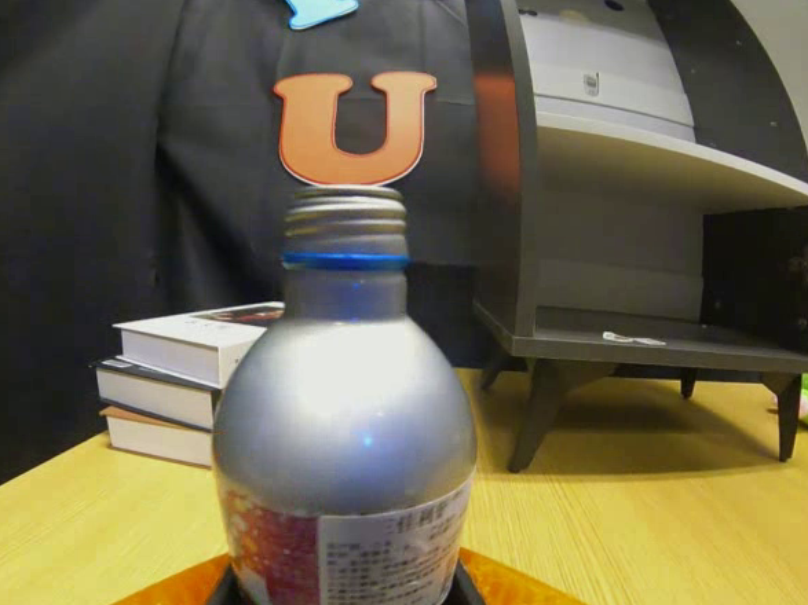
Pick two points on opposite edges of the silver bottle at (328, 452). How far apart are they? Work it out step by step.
True span ≈ 5.5 cm
Endpoints: (214, 470), (475, 429)
Span in pixels = √((475 − 214)² + (470 − 429)²) = 264 px
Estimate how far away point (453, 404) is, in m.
0.088
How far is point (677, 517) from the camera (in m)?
0.245
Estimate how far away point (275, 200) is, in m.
0.721
